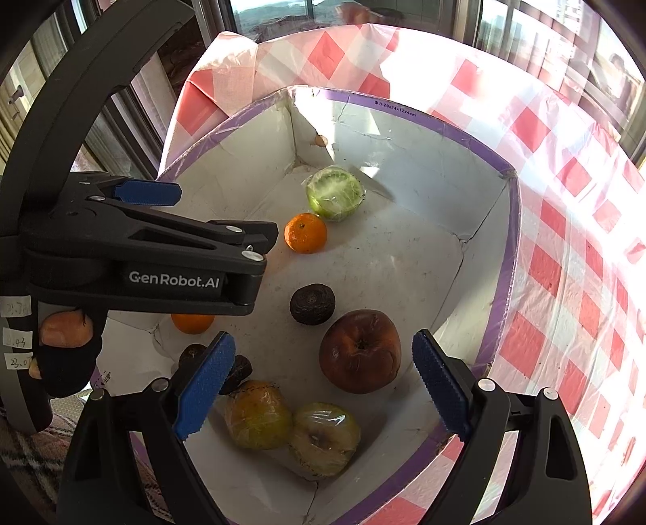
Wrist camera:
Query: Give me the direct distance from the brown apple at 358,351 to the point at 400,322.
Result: 2.9 inches.
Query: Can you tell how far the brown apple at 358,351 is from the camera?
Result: 6.4 inches.
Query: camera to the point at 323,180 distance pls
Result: 9.9 inches.
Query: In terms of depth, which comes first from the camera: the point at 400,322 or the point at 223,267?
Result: The point at 223,267.
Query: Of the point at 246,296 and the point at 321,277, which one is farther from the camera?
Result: The point at 321,277.
